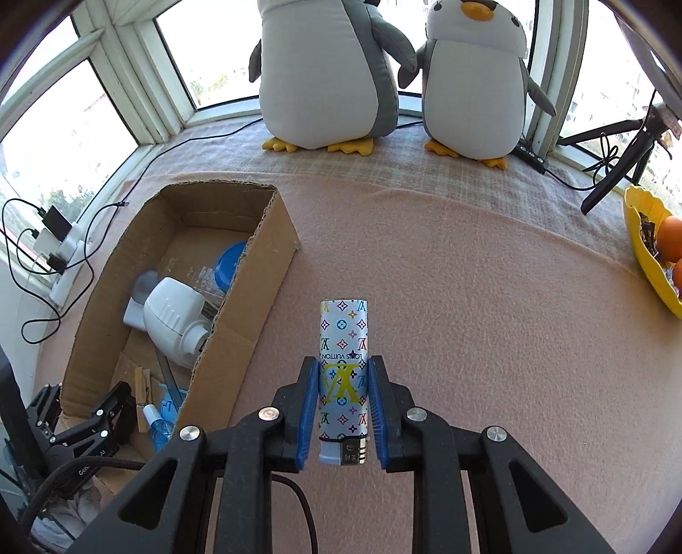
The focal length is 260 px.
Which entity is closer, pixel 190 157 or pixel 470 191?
pixel 470 191

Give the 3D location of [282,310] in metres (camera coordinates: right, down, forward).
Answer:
(-0.047, 0.011, 0.202)

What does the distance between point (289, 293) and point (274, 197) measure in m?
0.08

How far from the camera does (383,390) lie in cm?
8.9

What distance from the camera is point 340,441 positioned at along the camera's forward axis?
10.2 cm

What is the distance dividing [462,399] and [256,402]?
14.5 cm

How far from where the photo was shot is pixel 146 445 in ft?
0.52

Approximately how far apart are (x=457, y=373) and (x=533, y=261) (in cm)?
13.0

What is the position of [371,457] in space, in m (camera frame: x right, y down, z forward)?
(0.019, 0.105, 0.148)

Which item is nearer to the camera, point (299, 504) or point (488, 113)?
point (299, 504)

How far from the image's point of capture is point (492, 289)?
187mm

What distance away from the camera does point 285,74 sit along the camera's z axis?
8.16 inches

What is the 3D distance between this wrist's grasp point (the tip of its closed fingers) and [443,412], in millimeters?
82

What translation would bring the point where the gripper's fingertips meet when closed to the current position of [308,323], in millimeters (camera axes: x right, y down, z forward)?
(-26, -16, 66)

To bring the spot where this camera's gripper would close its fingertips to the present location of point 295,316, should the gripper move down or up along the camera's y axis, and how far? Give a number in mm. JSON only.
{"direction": "up", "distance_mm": 21}

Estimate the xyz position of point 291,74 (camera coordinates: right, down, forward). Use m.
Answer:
(-0.055, -0.240, 0.206)

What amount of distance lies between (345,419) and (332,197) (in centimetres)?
20.8

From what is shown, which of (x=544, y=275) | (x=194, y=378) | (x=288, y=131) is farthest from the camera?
(x=288, y=131)

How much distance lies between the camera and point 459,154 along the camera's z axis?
26.6 centimetres

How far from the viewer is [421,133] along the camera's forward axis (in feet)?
0.96

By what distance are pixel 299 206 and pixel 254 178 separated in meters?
0.09

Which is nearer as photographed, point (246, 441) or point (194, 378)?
point (246, 441)

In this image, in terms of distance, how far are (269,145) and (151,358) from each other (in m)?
0.30

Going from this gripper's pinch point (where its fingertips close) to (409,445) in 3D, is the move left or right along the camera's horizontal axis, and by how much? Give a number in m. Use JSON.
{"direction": "right", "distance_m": 0.019}

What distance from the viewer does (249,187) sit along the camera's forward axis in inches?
7.15

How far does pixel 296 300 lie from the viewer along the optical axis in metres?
0.20

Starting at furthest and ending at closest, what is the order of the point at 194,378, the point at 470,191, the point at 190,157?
the point at 190,157 > the point at 470,191 > the point at 194,378
